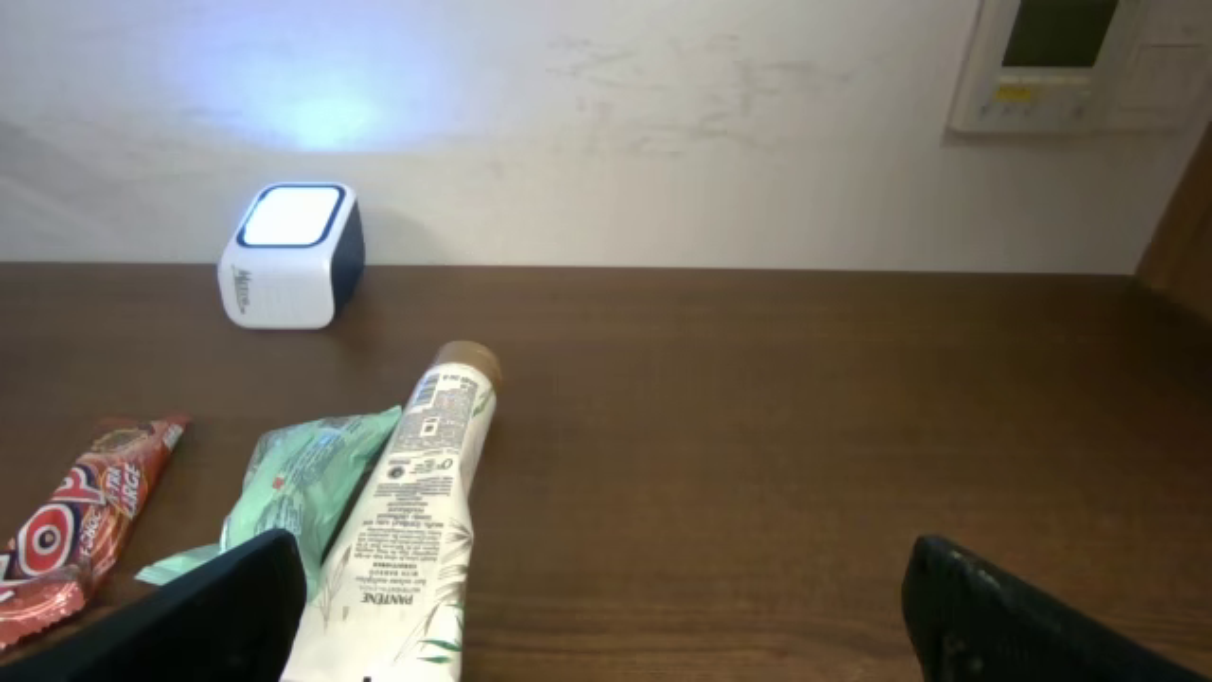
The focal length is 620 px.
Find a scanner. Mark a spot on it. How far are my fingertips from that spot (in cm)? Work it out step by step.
Where the fingertips would meet: at (599, 564), depth ≈ 9.5 cm
Scanner: at (286, 254), depth ≈ 48.5 cm
Forward = object depth - fingertip depth = 48.5 - 9.5 = 39.0 cm
Right of the fingertips ≈ -24.8 cm
Down from the fingertips ≈ -10.1 cm
Total distance = √(forward² + right² + down²) = √(39.0² + (-24.8)² + (-10.1)²) = 47.3 cm
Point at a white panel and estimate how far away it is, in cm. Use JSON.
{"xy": [1070, 69], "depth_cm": 54.2}
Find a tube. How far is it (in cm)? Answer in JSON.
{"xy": [421, 512], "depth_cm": 28.2}
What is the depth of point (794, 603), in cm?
28.6
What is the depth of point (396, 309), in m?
0.54
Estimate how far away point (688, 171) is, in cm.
59.0
